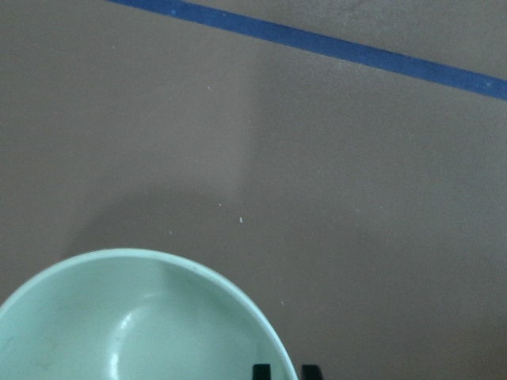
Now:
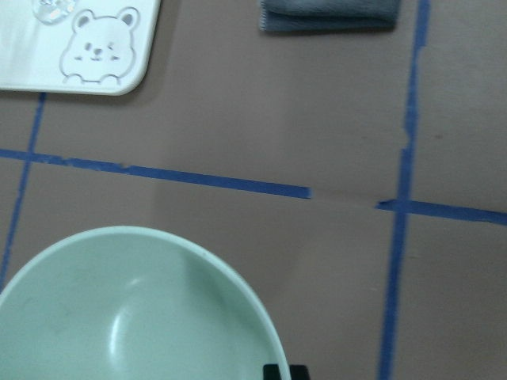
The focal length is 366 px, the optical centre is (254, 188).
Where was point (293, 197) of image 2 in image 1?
out of view
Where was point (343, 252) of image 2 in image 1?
out of view
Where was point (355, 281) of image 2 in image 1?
out of view
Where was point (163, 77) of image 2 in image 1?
out of view
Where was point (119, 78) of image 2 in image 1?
out of view
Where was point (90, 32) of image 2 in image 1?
out of view
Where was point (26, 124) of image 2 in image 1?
out of view
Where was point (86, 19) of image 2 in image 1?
out of view
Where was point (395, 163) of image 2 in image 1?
out of view
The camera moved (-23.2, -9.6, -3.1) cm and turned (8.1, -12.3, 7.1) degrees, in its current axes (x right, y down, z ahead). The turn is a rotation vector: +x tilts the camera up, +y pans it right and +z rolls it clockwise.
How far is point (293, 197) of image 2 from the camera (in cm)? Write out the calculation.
In image 1: out of view, so can't triangulate
Depth by eye ~ 31.3 cm
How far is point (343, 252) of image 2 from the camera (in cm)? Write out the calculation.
In image 1: out of view, so can't triangulate
Depth by eye ~ 29.3 cm
